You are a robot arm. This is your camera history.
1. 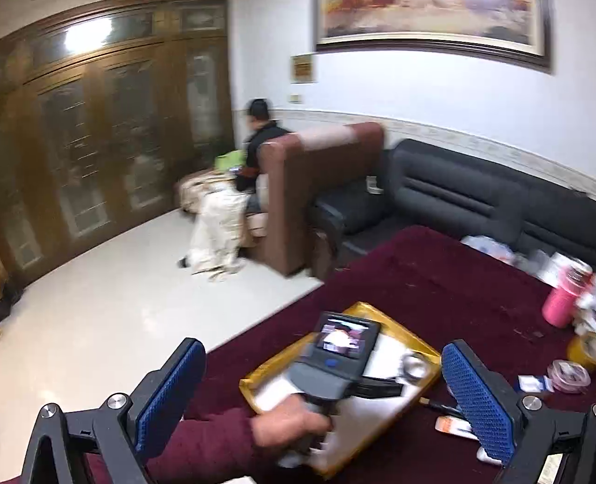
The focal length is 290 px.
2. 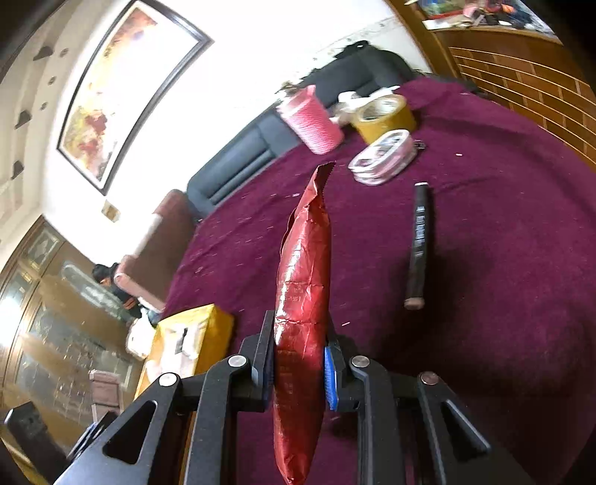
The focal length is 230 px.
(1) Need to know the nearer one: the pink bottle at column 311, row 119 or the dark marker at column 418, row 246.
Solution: Going with the dark marker.
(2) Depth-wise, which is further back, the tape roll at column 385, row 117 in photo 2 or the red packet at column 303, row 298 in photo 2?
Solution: My answer is the tape roll.
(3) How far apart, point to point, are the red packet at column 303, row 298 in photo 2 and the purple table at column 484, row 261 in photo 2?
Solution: It comes to 0.16 m.
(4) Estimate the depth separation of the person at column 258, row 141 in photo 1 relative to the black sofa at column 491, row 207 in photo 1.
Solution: That's about 0.30 m.
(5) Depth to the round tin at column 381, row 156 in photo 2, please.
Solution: The round tin at column 381, row 156 in photo 2 sits about 0.27 m away.
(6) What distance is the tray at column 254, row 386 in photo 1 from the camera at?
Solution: Close to 0.46 m.
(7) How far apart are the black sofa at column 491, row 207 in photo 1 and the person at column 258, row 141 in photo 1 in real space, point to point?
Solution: Straight line: 1.42 m.
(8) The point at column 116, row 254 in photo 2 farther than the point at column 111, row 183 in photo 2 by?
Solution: Depth difference is 0.75 m.
